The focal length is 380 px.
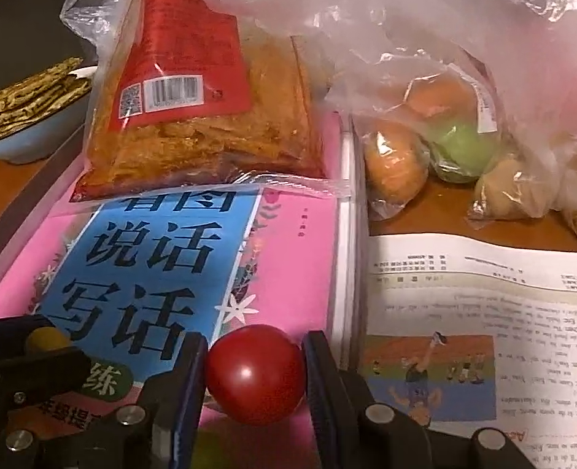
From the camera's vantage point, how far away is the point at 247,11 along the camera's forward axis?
19.2 cm

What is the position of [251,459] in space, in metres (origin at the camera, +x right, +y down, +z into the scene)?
(-0.010, 0.067, 0.098)

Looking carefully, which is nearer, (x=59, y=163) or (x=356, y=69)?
(x=356, y=69)

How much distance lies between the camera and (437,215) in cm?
21.6

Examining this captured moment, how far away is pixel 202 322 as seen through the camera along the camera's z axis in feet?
0.55

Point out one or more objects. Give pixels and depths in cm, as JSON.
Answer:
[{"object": "red tomato", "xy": [255, 374], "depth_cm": 10.1}]

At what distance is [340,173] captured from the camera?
8.99 inches

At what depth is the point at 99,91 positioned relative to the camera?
0.854ft

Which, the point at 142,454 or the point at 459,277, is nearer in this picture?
the point at 142,454

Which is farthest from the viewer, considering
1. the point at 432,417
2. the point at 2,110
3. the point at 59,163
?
the point at 2,110

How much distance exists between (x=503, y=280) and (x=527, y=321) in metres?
0.03

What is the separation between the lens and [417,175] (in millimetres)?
209

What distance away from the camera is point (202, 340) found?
4.49 inches

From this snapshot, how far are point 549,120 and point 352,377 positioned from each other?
0.17 m

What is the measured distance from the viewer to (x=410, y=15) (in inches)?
6.61

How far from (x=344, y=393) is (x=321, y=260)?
0.10m

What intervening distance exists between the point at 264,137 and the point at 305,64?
6.8 centimetres

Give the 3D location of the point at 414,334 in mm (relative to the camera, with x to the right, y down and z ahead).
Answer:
(58, 45, 162)
